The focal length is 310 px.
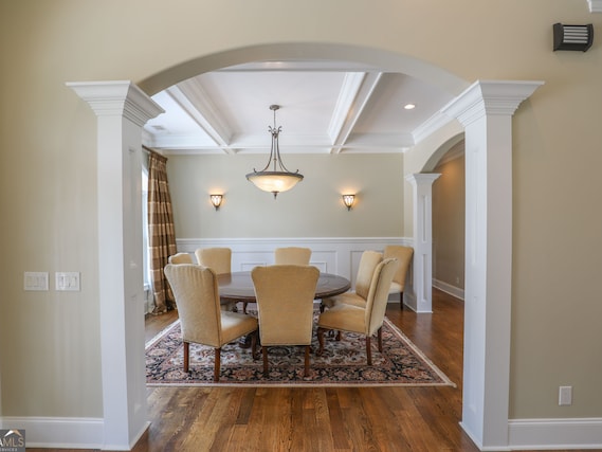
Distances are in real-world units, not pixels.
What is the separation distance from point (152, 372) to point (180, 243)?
9.28 ft

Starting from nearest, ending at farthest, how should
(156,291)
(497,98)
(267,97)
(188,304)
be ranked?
(497,98)
(188,304)
(267,97)
(156,291)

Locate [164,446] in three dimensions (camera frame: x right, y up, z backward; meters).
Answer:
(-0.83, -1.34, -1.85)

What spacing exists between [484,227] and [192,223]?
462 centimetres

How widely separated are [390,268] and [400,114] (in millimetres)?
2122

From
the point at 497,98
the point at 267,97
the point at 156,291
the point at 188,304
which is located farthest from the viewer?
the point at 156,291

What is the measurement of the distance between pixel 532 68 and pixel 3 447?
12.4ft

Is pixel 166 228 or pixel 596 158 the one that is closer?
pixel 596 158

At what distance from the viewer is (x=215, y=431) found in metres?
1.99

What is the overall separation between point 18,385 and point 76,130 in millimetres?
1587

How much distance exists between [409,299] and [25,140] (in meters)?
4.96

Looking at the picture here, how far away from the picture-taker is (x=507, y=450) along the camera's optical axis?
183 centimetres

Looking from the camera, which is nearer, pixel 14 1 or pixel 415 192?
pixel 14 1

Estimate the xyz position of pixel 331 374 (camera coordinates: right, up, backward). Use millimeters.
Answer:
(274, -1327, -2759)

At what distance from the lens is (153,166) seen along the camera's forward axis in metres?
4.63

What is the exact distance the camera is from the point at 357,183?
5371mm

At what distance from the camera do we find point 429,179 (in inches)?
187

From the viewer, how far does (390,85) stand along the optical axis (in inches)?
118

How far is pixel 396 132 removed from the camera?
472 centimetres

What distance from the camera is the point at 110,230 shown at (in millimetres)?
1775

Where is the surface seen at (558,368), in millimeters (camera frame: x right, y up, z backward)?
(1556, -864, -1884)

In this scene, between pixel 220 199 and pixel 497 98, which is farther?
pixel 220 199

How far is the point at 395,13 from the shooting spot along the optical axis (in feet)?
5.91
